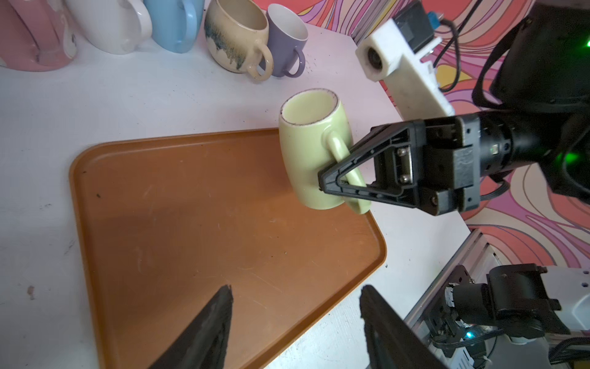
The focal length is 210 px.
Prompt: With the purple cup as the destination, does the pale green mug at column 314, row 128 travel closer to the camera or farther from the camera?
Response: Farther.

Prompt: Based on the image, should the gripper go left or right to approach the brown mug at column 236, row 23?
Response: Left.

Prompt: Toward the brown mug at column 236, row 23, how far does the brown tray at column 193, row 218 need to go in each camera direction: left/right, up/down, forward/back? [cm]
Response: Right 3.5 cm, up 25.8 cm, forward 5.7 cm.

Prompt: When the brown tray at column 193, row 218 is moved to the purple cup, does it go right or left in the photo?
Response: Right.

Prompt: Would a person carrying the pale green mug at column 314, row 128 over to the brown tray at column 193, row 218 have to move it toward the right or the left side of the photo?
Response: Left.

